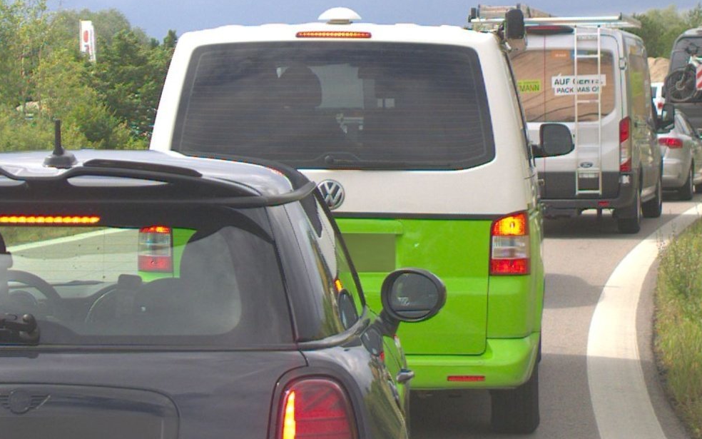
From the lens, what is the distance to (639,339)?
1660cm

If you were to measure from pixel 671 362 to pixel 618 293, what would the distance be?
5.54 meters

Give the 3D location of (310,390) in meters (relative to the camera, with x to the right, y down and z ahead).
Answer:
(-0.09, 0.36, 5.25)

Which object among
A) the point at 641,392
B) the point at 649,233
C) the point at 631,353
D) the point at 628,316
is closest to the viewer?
the point at 641,392

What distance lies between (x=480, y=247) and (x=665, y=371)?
4.13 metres

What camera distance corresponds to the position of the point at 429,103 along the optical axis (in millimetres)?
13139

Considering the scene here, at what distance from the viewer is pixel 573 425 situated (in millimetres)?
12169

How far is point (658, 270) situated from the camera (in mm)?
23070

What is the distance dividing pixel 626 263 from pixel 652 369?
376 inches

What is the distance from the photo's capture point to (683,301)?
63.5 ft

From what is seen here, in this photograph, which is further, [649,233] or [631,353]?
[649,233]

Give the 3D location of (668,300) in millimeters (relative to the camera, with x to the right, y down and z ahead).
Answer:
(2539, 649, 19799)

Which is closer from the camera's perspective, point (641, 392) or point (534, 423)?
point (534, 423)

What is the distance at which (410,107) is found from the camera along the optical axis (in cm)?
1078

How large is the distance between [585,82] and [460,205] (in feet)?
58.2

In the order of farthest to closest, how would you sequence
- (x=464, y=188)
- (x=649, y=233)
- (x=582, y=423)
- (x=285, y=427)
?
(x=649, y=233)
(x=582, y=423)
(x=464, y=188)
(x=285, y=427)

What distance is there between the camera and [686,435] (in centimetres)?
1178

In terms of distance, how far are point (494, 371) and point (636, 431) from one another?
1.42m

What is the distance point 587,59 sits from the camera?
93.1ft

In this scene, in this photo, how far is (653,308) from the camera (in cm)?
1901

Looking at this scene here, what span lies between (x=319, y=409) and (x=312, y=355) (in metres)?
0.12

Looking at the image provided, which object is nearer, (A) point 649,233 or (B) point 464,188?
(B) point 464,188

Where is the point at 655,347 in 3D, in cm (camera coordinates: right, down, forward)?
(198, 82, 1608)
